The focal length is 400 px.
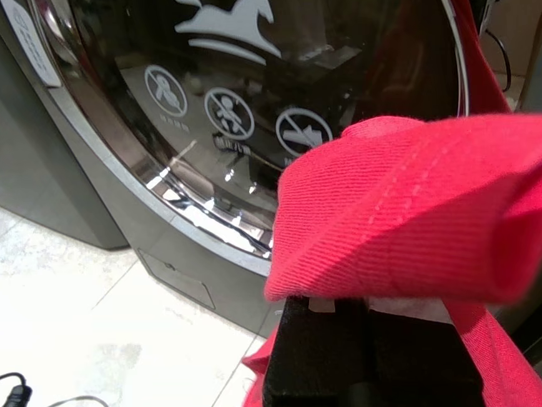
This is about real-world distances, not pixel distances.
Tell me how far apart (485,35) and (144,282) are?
833mm

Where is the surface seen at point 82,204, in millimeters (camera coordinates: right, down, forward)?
(-362, 2, 822)

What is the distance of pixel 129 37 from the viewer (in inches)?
14.83

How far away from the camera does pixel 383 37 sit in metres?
0.257

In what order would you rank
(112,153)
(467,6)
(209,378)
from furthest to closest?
1. (209,378)
2. (112,153)
3. (467,6)

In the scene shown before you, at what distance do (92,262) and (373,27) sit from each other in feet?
2.846

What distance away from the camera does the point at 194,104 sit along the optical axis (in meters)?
0.396

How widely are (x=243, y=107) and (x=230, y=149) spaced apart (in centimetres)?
6.4

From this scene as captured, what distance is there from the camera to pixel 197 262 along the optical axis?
66.9 cm

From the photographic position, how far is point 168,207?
0.541 meters

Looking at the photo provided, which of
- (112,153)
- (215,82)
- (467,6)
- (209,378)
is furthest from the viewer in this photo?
(209,378)

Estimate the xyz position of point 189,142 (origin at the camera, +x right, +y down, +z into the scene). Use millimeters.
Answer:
(-86, -65, 445)

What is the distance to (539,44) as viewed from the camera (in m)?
0.210

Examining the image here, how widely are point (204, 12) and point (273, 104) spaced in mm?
87

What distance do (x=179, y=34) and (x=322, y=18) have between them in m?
0.133

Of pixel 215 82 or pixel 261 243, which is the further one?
pixel 261 243

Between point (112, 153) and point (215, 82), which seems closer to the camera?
point (215, 82)

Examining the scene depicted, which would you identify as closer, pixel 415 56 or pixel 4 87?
pixel 415 56

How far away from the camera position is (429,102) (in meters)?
0.270

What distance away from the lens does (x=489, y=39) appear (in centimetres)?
22.1

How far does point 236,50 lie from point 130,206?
1.267ft

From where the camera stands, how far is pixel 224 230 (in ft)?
1.740

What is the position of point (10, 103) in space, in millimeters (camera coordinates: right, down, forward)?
(-382, -148, 639)
